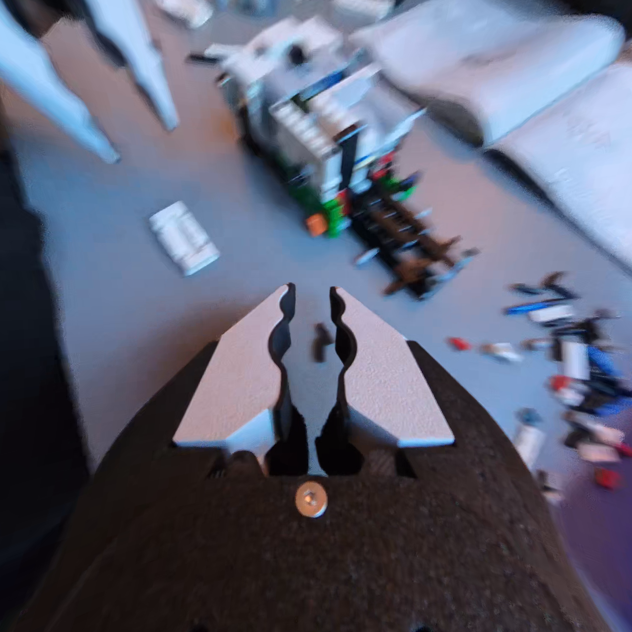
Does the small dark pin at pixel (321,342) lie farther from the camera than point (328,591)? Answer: Yep.
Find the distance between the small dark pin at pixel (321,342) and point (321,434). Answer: 5.7 cm or so.
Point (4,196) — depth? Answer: Estimated at 19.1 cm.
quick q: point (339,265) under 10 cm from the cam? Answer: Nope.
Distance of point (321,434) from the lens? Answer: Its depth is about 15.9 cm.
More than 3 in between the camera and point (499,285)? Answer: Yep.
